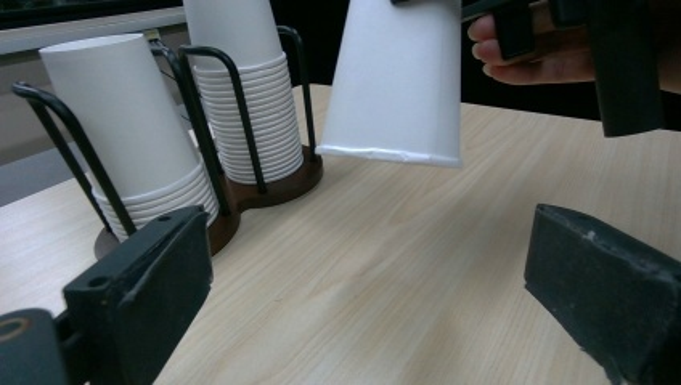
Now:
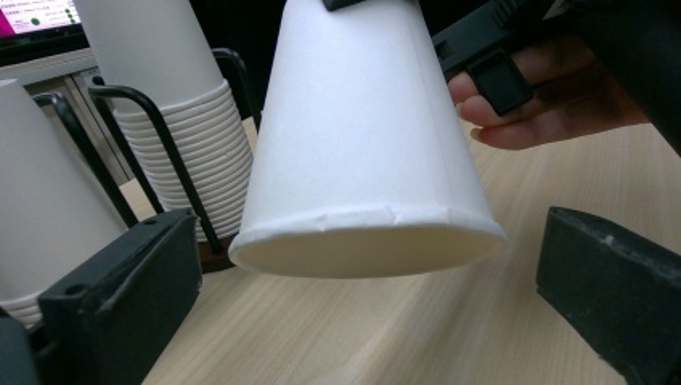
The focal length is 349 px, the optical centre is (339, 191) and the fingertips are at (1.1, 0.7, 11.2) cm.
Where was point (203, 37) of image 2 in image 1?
[271, 14]
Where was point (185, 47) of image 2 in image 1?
[258, 21]
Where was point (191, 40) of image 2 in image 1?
[263, 16]
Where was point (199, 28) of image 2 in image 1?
[269, 7]
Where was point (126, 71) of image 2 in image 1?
[212, 35]
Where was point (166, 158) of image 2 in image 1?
[235, 109]
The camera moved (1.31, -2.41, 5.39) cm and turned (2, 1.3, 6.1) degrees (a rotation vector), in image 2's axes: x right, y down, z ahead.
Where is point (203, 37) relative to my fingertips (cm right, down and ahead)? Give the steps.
Match in image 1: (271, 14)
Lens distortion: small
Corrected for the turn = (271, 14) rotated by (-2, -1.3, -6.1) degrees = (246, 37)
Shift in x = 246 - 203 = 43 px
Pixels from centre = 246 - 339 = -93 px
Depth = (focal length × move right - pixels from centre × move ahead) / shift = (349 × 1.31 - (-93) × 5.39) / 43 = (457.19 - (-501.27)) / 43 = 958.46 / 43 = 22.3 cm
Right of the camera ≈ -8.8 cm
Down from the camera ≈ -10.0 cm
Offset = (right, down, depth) - fingertips = (-8.8, -10.0, 22.3) - (1.1, 0.7, 11.2) = (-9.9, -10.7, 11.1) cm
Between the fingers? no
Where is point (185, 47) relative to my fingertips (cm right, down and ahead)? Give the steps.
Match in image 1: (258, 21)
Lens distortion: small
Corrected for the turn = (258, 21) rotated by (-2, -1.3, -6.1) degrees = (234, 45)
Shift in x = 234 - 185 = 49 px
Pixels from centre = 234 - 339 = -105 px
Depth = (focal length × move right - pixels from centre × move ahead) / shift = (349 × 1.31 - (-105) × 5.39) / 49 = (457.19 - (-565.95)) / 49 = 1023.14 / 49 = 20.9 cm
Right of the camera = (x - centre x) × depth / focal length = (185 - 339) × 20.9 / 349 = -9.2 cm
Down from the camera = (y - centre y) × depth / focal length = (47 - 191) × 20.9 / 349 = -8.6 cm
Offset = (right, down, depth) - fingertips = (-9.2, -8.6, 20.9) - (1.1, 0.7, 11.2) = (-10.3, -9.3, 9.7) cm
Between the fingers? no
